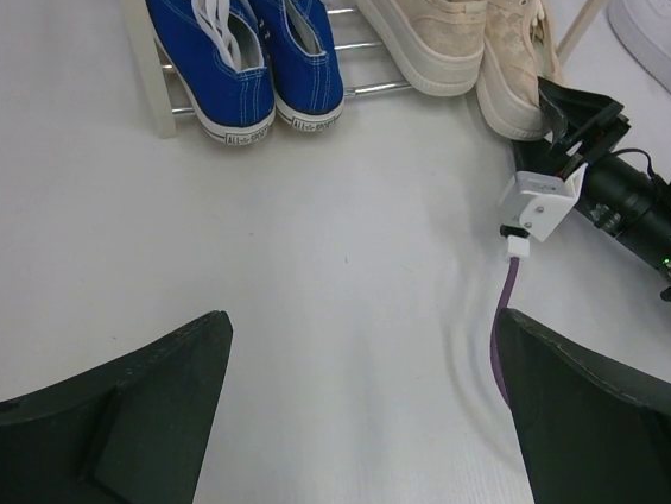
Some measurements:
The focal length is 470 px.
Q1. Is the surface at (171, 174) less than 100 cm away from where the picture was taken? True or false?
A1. true

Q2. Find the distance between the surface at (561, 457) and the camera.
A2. 9.7 cm

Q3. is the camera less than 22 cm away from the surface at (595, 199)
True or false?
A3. false

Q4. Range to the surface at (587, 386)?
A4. 8.5 cm

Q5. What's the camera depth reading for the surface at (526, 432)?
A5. 11.8 cm

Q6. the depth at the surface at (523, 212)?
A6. 36.1 cm

